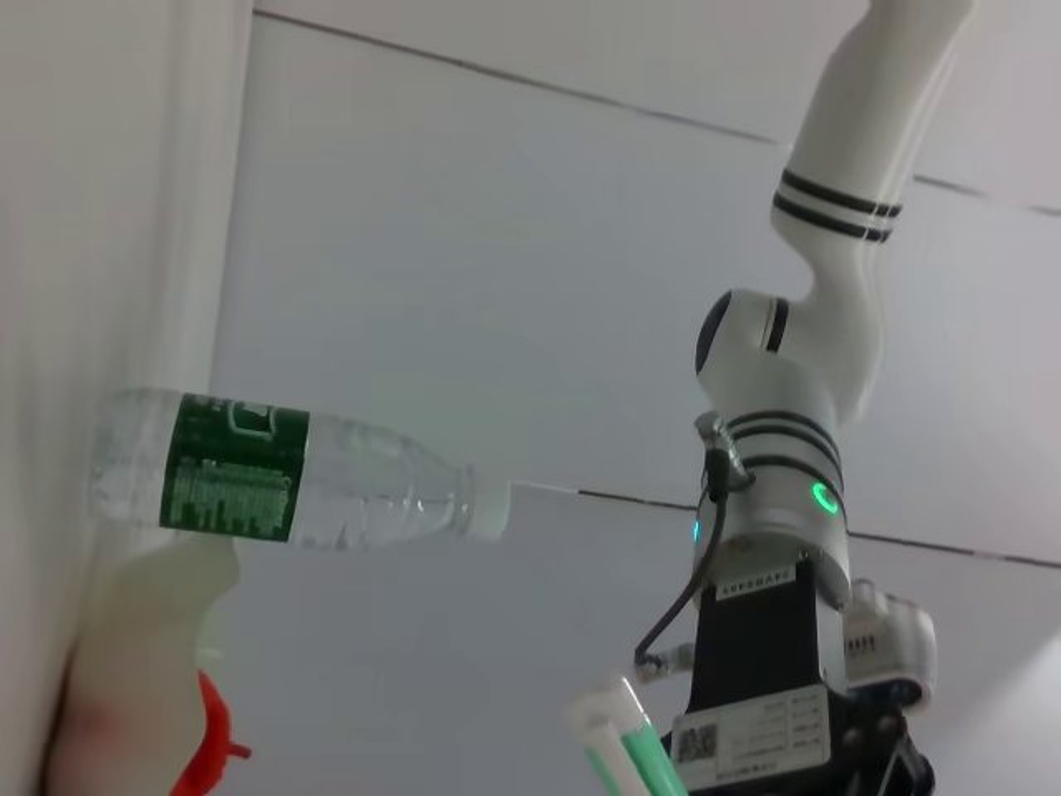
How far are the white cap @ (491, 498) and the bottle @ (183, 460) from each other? 13.4 cm.
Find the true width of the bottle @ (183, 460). 5.7 cm.
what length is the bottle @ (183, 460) 17.6 cm.
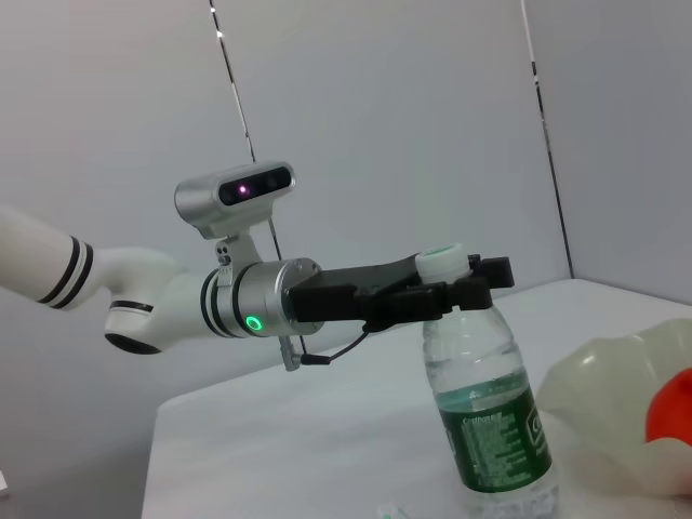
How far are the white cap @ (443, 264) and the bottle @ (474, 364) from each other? 6.4 cm.
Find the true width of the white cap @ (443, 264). 2.2 cm.
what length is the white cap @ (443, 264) 3.2 cm.
